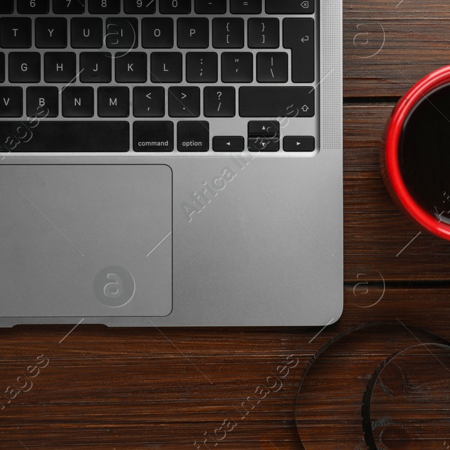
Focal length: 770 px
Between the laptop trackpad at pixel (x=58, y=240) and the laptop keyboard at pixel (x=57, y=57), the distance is 9.8 centimetres.
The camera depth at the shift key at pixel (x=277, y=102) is 41.2 centimetres.
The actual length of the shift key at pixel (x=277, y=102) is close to 4.0 centimetres.
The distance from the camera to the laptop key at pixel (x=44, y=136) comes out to 41.2 centimetres.
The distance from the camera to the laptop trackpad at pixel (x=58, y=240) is 41.2 centimetres.
